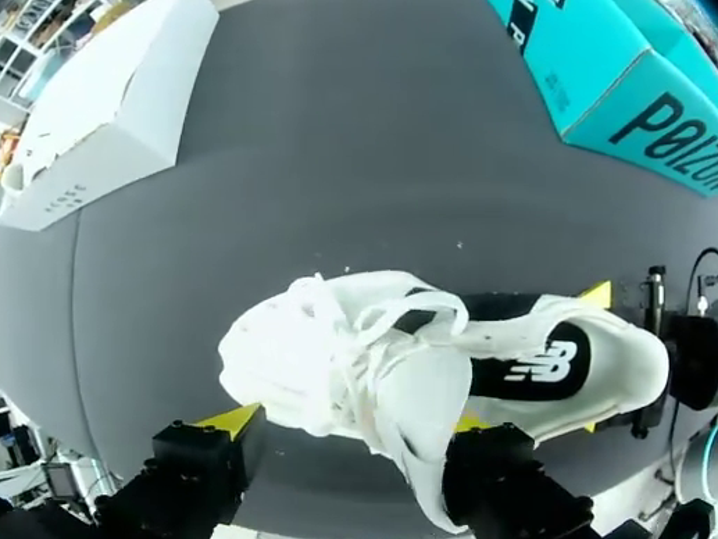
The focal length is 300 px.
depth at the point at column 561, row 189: 8.6 inches
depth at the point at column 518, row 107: 9.0 inches
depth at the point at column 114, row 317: 9.3 inches
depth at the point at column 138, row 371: 9.0 inches
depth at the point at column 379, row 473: 8.0 inches
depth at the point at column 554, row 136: 8.8 inches
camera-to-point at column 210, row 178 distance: 9.5 inches
